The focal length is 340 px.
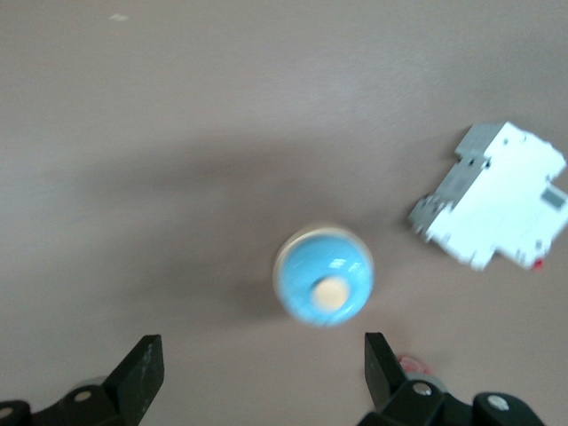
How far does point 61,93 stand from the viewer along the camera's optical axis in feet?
0.698

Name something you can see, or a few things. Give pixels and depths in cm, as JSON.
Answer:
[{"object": "white circuit breaker", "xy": [493, 194], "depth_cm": 19.1}]

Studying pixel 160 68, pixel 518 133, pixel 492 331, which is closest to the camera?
pixel 518 133

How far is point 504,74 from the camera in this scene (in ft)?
0.682

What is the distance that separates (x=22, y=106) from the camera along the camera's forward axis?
215mm

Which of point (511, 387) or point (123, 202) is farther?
point (511, 387)

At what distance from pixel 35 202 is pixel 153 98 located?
0.355ft

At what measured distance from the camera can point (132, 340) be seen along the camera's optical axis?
251 millimetres

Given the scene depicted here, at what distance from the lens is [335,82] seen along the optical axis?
0.210m

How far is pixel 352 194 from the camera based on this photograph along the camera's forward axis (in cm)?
22.6

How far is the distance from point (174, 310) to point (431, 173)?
200mm

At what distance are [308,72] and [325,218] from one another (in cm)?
9.3

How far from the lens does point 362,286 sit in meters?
0.205

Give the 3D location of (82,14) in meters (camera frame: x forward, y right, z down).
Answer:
(0.202, -0.121, -0.119)

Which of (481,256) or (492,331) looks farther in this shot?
(492,331)

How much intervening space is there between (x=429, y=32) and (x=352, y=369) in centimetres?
23.4

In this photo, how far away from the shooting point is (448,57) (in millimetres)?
206

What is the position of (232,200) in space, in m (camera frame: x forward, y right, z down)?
(0.227, -0.036, -0.009)
